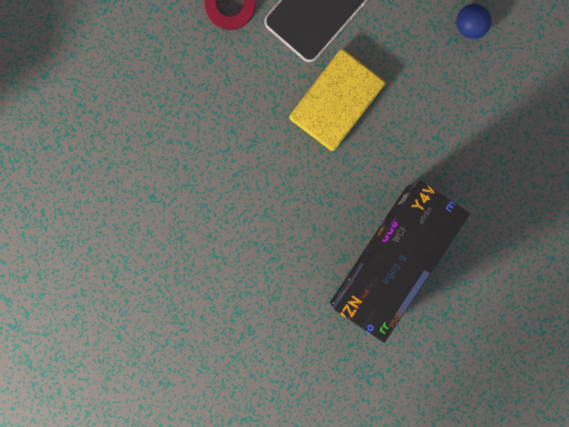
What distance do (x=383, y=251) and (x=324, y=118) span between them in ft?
0.740

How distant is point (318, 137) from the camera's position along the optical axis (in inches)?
65.97

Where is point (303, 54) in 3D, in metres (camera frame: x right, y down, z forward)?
(0.022, -0.181, 1.695)

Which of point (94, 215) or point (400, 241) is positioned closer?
point (400, 241)

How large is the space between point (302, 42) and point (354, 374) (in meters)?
0.383

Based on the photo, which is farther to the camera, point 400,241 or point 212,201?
point 212,201

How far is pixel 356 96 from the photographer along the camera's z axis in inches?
66.00

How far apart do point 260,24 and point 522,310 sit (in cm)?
44.2

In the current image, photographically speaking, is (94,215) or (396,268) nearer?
(396,268)

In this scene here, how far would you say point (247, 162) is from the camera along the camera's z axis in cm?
170.2

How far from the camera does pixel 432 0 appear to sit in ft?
5.593

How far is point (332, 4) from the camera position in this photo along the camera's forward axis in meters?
1.696

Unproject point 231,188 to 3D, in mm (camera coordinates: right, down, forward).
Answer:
(-60, -29, 1701)

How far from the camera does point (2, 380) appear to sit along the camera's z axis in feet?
5.572

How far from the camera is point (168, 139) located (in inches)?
67.02

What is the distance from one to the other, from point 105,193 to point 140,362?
197 millimetres

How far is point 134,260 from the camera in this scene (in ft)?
5.578
